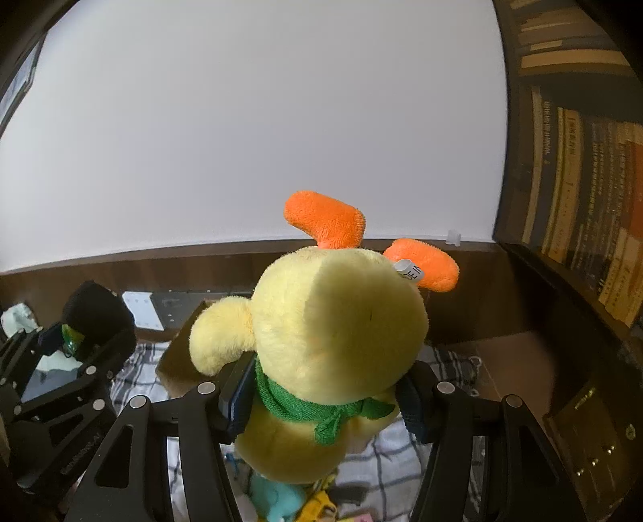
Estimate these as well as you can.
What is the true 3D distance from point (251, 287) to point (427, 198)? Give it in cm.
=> Best guess: 31.1 cm.
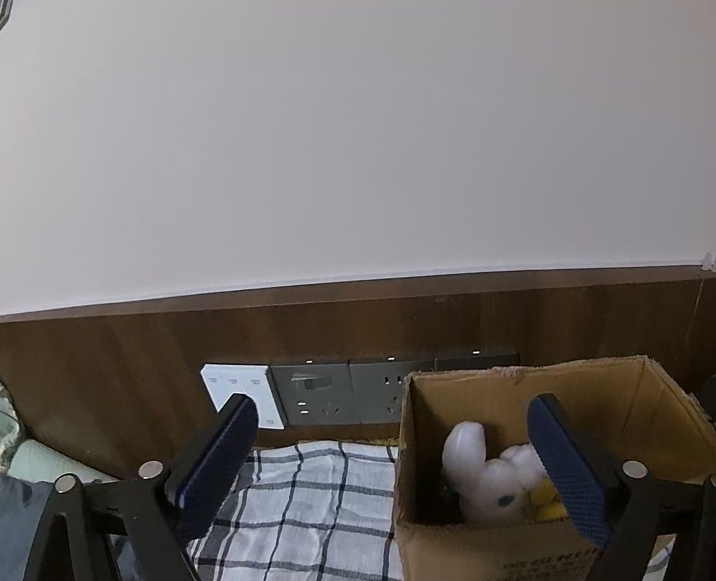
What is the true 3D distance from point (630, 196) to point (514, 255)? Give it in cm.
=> Best guess: 15.2 cm.
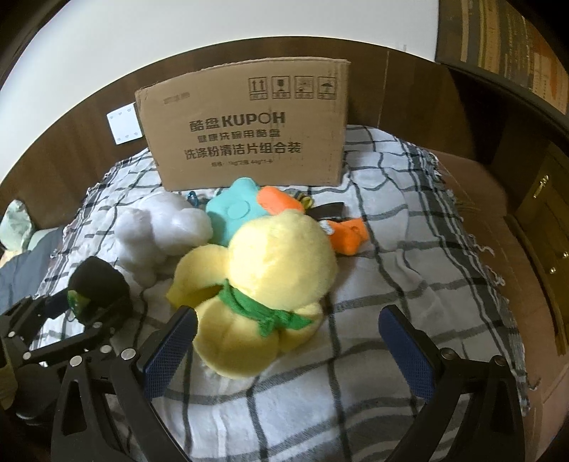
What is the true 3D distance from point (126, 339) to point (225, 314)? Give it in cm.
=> Best guess: 11.9 cm.
